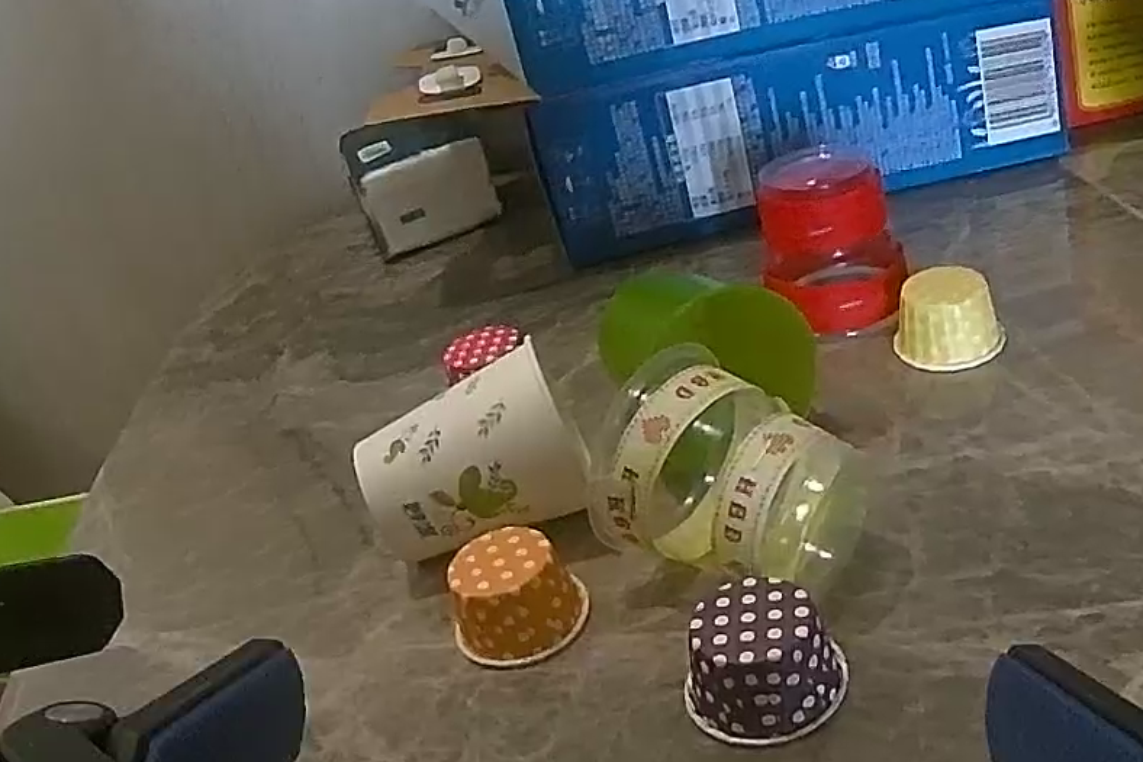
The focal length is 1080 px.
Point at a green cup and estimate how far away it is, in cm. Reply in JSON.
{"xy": [752, 328], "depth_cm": 39.8}
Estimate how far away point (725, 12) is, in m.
0.540
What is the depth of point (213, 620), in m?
0.411
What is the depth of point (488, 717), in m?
0.335
